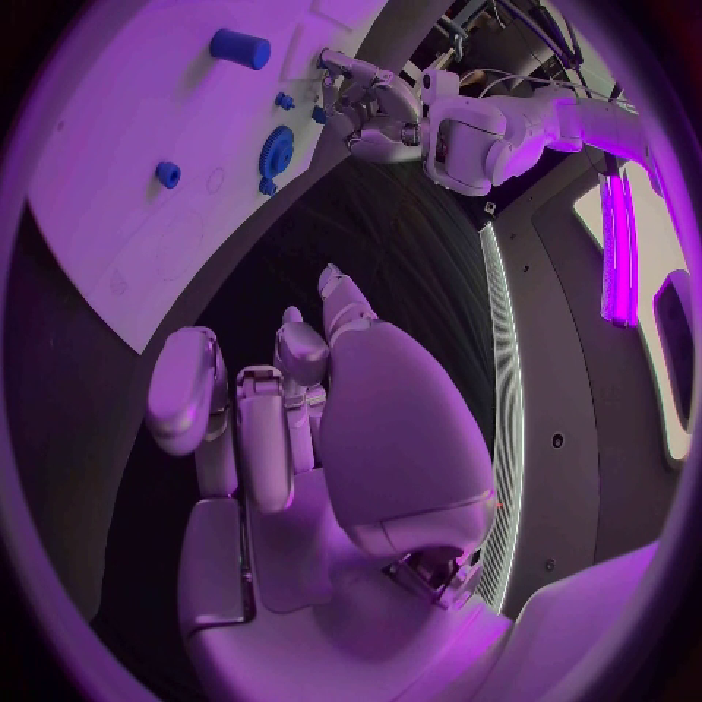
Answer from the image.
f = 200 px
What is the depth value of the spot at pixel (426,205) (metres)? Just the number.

1.453

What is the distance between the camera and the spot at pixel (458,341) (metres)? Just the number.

1.043

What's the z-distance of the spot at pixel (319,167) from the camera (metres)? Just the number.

0.392

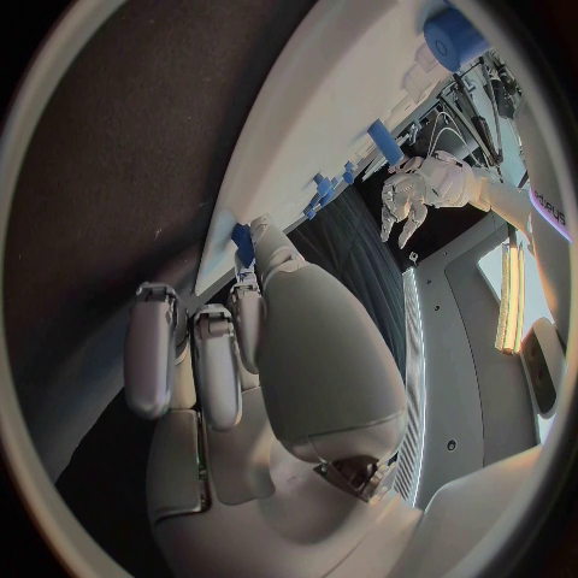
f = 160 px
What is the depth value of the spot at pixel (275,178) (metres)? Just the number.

0.080

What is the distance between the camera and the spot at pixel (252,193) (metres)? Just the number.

0.079

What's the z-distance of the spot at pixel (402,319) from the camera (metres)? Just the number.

1.733

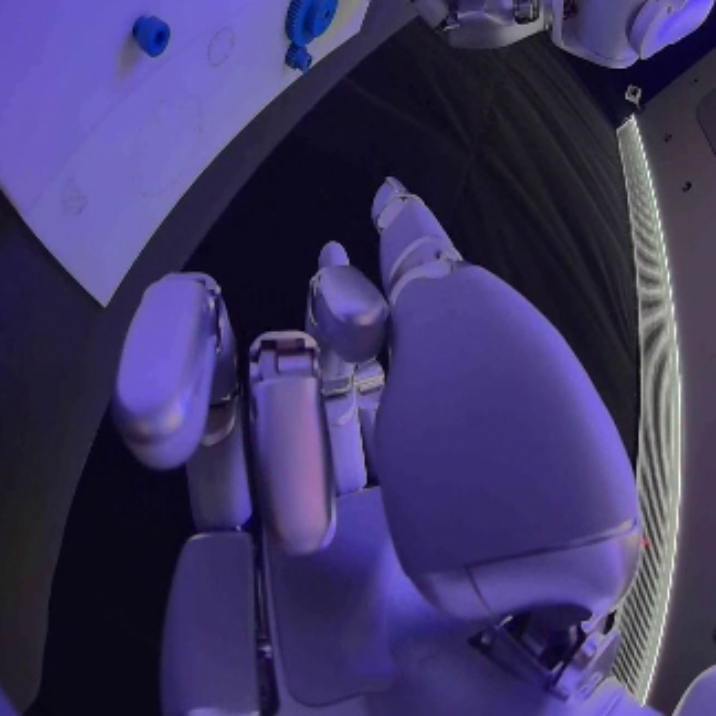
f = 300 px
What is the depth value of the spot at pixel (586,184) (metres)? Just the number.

1.120

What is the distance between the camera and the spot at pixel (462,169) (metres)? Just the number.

0.738

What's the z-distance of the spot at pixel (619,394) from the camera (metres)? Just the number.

0.892

